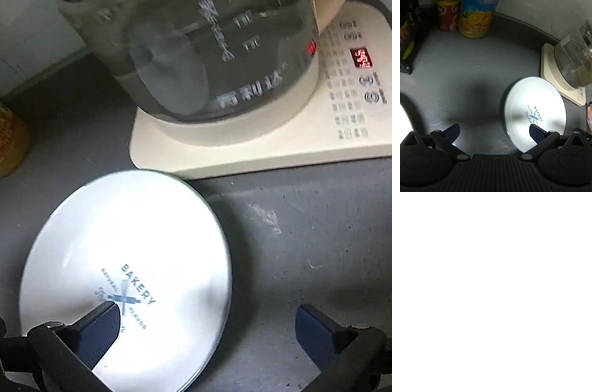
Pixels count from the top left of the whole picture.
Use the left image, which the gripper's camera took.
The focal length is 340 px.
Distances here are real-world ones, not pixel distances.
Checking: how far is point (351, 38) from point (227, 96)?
13.7 cm.

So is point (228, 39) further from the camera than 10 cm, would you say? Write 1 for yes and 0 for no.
1

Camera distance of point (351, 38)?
23.9 cm.

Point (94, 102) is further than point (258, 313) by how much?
16.2 cm.

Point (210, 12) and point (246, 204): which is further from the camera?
Point (246, 204).

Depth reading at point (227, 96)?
19.2 cm.

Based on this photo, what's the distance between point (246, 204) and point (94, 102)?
22.4 cm.

